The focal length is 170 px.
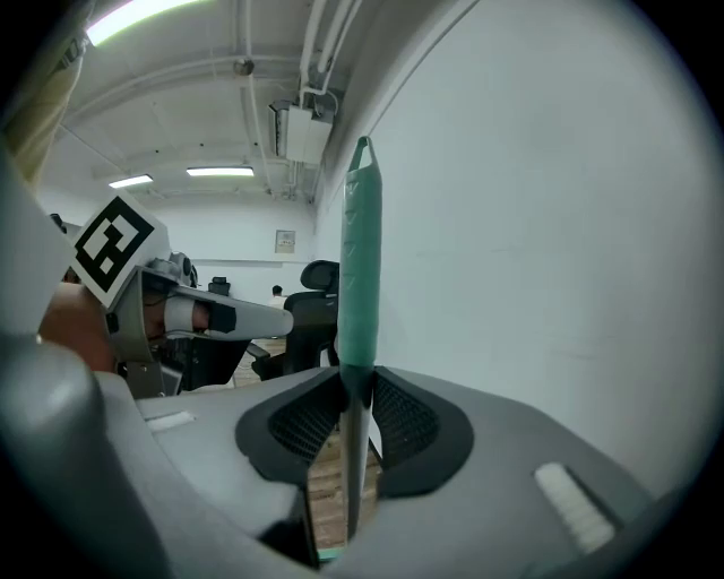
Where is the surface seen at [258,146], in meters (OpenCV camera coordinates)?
(-1.840, -2.566, 2.299)

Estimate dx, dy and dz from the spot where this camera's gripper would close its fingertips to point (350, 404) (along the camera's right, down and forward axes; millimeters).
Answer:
(1, 20, -11)

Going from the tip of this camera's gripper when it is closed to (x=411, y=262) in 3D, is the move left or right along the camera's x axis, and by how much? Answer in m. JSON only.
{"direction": "right", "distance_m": 0.219}

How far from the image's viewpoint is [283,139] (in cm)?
185.2

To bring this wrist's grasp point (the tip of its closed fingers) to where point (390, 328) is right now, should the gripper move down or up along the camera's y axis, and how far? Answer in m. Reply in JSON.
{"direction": "down", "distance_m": 0.148}

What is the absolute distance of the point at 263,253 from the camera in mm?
3964

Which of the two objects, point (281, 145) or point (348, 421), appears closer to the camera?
point (348, 421)

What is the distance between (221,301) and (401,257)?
0.724 m

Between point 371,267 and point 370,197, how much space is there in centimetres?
4.0

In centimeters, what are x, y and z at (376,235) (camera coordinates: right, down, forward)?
(0.9, -2.9, 9.3)

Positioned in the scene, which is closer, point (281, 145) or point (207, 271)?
point (281, 145)

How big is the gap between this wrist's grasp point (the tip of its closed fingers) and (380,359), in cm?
87.5

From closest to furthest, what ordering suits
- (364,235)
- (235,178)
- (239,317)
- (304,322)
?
(364,235), (239,317), (304,322), (235,178)

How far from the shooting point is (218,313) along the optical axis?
112 mm

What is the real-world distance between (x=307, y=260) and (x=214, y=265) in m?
2.436

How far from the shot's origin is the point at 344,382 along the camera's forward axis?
0.096 metres

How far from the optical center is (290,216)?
4.156 m

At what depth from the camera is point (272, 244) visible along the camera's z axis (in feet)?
13.218

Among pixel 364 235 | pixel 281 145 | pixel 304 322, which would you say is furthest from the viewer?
pixel 281 145

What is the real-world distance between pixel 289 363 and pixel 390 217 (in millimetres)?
1025

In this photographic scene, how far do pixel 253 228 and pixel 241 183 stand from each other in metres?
1.167

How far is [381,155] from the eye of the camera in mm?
920

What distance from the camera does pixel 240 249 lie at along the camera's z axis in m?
3.757

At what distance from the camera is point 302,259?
4310 millimetres

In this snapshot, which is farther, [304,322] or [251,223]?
[251,223]

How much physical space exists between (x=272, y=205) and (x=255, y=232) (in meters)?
0.850

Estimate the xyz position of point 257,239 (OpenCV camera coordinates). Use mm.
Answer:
(-2615, -1239, 3895)
